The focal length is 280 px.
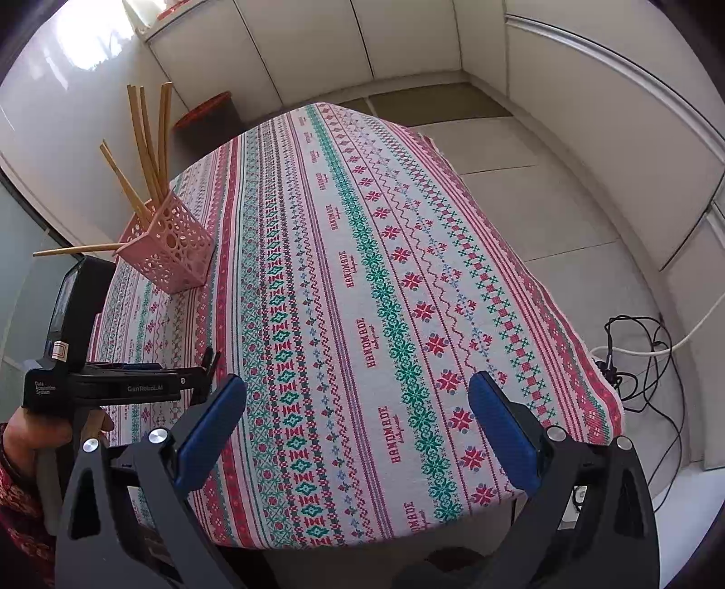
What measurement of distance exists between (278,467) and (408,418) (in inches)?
3.92

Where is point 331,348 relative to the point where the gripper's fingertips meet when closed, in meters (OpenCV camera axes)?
(-0.021, 0.000, 0.077)

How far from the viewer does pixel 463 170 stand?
24.15 inches

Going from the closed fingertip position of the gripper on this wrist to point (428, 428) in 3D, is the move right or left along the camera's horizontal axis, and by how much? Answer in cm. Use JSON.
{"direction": "right", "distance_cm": 4.4}

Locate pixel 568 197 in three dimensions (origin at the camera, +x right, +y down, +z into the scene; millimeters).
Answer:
(511, -248, 501)

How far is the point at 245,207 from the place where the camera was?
324 mm

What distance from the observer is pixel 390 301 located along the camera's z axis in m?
0.211

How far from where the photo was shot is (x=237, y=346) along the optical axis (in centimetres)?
22.8

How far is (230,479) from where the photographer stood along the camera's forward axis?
171mm

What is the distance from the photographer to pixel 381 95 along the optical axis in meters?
0.941

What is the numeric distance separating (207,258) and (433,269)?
246mm

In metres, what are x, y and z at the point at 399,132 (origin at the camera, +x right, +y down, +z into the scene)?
(0.056, -0.225, 0.327)

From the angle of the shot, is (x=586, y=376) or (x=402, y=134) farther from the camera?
(x=402, y=134)

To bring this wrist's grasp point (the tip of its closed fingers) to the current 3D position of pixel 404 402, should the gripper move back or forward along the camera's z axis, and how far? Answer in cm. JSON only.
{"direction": "forward", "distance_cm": 4.4}

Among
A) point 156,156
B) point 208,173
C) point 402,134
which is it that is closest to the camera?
point 156,156

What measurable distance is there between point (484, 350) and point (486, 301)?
0.122 ft

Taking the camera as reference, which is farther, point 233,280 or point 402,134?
point 402,134

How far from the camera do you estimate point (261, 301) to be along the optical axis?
24.3 cm

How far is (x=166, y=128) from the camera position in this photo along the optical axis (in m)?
0.175

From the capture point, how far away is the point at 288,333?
22.0 centimetres

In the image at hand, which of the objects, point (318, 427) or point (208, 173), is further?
point (208, 173)

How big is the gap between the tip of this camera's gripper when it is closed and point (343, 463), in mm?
80

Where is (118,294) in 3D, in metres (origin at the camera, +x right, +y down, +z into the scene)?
(-0.394, -0.008, 0.336)

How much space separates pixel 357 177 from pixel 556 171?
0.620 meters

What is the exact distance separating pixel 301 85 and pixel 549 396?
3.983 feet

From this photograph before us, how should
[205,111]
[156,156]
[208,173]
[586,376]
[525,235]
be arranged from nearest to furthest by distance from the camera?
1. [586,376]
2. [156,156]
3. [208,173]
4. [525,235]
5. [205,111]

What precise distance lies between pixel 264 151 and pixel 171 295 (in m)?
0.264
